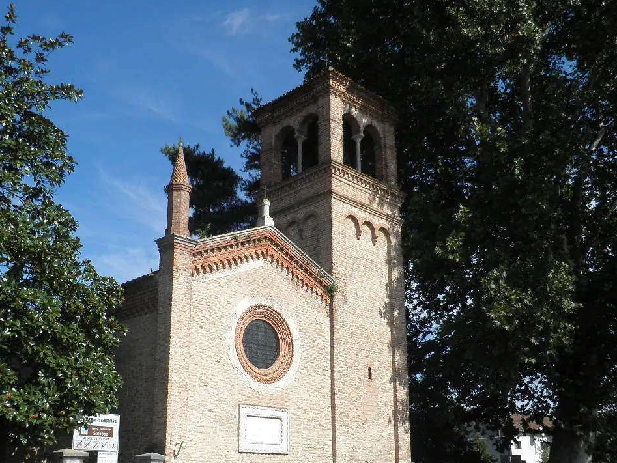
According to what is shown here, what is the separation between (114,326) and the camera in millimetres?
13744

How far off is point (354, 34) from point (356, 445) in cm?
1390

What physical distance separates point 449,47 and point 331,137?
191 inches

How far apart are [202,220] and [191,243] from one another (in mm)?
15601

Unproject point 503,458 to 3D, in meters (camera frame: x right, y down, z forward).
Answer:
(5.03, 5.86, 17.14)

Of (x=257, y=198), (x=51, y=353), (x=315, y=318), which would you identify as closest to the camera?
(x=51, y=353)

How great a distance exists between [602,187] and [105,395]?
60.3 feet

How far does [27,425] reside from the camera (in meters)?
11.5

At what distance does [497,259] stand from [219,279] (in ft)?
27.4

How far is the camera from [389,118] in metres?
21.6

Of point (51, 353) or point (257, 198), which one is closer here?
point (51, 353)

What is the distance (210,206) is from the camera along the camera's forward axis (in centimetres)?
3031

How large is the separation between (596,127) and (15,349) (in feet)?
60.5

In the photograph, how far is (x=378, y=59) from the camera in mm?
23971

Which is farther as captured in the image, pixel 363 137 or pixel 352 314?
pixel 363 137

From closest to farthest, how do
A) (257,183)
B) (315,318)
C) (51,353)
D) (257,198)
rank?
(51,353) → (315,318) → (257,198) → (257,183)

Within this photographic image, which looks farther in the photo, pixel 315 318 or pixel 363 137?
pixel 363 137

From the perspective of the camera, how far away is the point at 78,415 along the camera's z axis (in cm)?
1201

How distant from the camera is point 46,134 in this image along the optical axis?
13.6m

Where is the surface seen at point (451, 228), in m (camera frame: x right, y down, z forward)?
(4.23, -0.08, 20.11)

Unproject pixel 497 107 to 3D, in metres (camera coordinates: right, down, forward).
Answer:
(6.65, -4.34, 24.13)

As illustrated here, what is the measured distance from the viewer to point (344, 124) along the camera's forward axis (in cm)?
2127

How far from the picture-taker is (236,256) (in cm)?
1592
